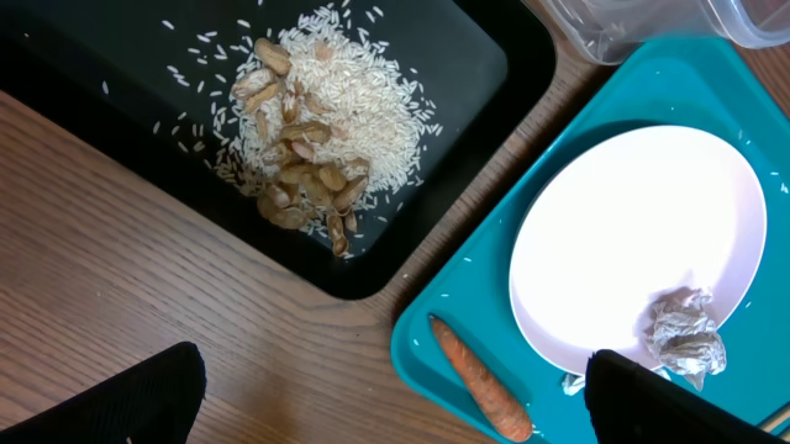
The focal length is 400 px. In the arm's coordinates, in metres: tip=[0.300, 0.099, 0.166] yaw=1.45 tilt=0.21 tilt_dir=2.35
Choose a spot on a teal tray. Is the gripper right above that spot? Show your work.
Teal tray: at (684, 84)
Where the gripper would land: (360, 200)
Offset right in the picture ≈ 0.211 m
Offset up in the picture ≈ 0.074 m
Picture right, in the arm's axes = (cos(yaw), sin(yaw)) = (cos(1.45), sin(1.45)) = (0.121, 0.993)
Picture up, in the arm's axes = (-sin(yaw), cos(yaw)) = (-0.993, 0.121)
Move = offset right × picture right + offset up × picture up = 0.211 × (0.121, 0.993) + 0.074 × (-0.993, 0.121) = (-0.048, 0.218) m
Goal = tip + move = (0.300, 0.099) + (-0.048, 0.218) = (0.252, 0.317) m
Length of the move = √((-0.048)² + 0.218²) = 0.223 m
Lined up (within 0.02 m)? 0.223 ≥ 0.02, so no
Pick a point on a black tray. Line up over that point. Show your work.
Black tray: at (78, 43)
Where the gripper would land: (360, 200)
Offset right in the picture ≈ -0.150 m
Offset up in the picture ≈ 0.090 m
Picture right, in the arm's axes = (cos(yaw), sin(yaw)) = (cos(1.45), sin(1.45)) = (0.121, 0.993)
Picture up, in the arm's axes = (-sin(yaw), cos(yaw)) = (-0.993, 0.121)
Move = offset right × picture right + offset up × picture up = -0.150 × (0.121, 0.993) + 0.090 × (-0.993, 0.121) = (-0.108, -0.138) m
Goal = tip + move = (0.300, 0.099) + (-0.108, -0.138) = (0.192, -0.039) m
Length of the move = √((-0.108)² + (-0.138)²) = 0.175 m
Already lined up (within 0.02 m)? 0.175 ≥ 0.02, so no
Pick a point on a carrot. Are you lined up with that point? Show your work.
Carrot: at (500, 406)
Where the gripper would land: (360, 200)
Offset right in the picture ≈ 0.098 m
Offset up in the picture ≈ -0.152 m
Picture right, in the arm's axes = (cos(yaw), sin(yaw)) = (cos(1.45), sin(1.45)) = (0.121, 0.993)
Picture up, in the arm's axes = (-sin(yaw), cos(yaw)) = (-0.993, 0.121)
Move = offset right × picture right + offset up × picture up = 0.098 × (0.121, 0.993) + (-0.152) × (-0.993, 0.121) = (0.163, 0.079) m
Goal = tip + move = (0.300, 0.099) + (0.163, 0.079) = (0.463, 0.178) m
Length of the move = √(0.163² + 0.079²) = 0.181 m
Lined up (within 0.02 m)? 0.181 ≥ 0.02, so no
